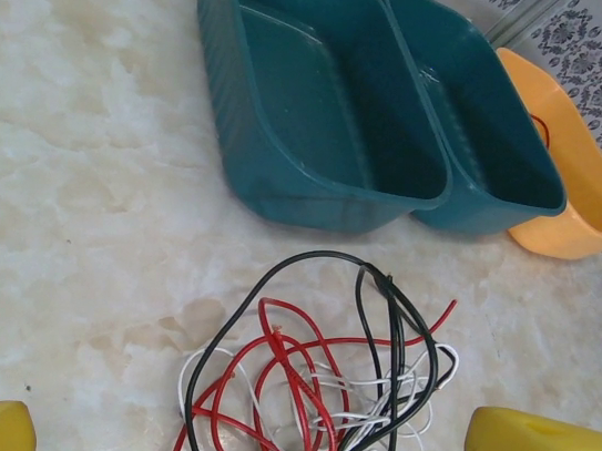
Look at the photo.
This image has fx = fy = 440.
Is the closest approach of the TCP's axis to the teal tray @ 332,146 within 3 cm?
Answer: no
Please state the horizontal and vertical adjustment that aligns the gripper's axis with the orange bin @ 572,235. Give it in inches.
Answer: right 12.1 in and down 3.2 in
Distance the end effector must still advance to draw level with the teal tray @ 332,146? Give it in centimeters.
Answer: about 29.4 cm
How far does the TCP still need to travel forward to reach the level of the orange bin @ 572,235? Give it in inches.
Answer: about 12.5 in
